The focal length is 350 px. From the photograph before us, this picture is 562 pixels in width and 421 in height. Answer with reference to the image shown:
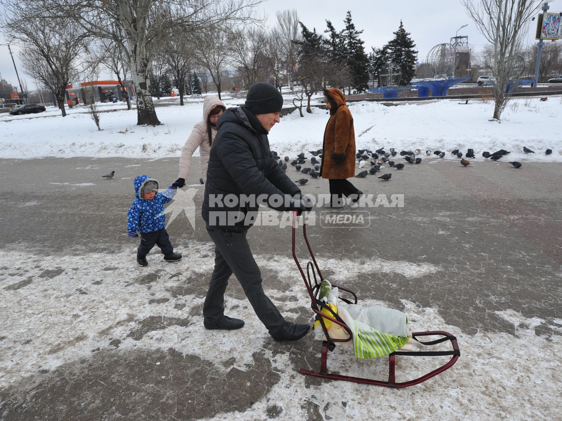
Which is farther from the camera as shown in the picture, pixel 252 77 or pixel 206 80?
pixel 206 80

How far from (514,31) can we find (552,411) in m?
15.6

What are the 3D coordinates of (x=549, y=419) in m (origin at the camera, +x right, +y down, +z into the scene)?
(1.62, 1.27, 2.12)

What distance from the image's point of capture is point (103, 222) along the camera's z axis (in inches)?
230

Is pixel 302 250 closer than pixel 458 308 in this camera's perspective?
No

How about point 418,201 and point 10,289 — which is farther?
point 418,201

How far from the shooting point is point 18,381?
2537mm

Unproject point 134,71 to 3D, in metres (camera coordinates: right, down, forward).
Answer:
(-6.64, -6.32, 15.65)

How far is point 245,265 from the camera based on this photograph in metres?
2.58

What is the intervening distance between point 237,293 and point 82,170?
8780 mm

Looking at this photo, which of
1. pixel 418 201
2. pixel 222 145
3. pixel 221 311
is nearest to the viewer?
pixel 222 145

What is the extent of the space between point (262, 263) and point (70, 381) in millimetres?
2264

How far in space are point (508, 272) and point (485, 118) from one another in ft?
42.3

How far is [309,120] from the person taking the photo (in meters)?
18.5

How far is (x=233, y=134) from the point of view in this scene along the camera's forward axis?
2.33m

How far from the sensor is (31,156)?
13200 mm

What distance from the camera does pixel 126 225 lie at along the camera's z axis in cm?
542

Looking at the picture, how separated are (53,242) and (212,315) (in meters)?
3.53

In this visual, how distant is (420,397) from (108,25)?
61.1ft

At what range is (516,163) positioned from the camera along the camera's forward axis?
8131mm

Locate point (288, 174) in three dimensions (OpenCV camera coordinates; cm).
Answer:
(18, -87, 846)

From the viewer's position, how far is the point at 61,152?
43.7 ft

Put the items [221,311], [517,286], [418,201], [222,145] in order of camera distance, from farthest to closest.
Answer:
[418,201] → [517,286] → [221,311] → [222,145]
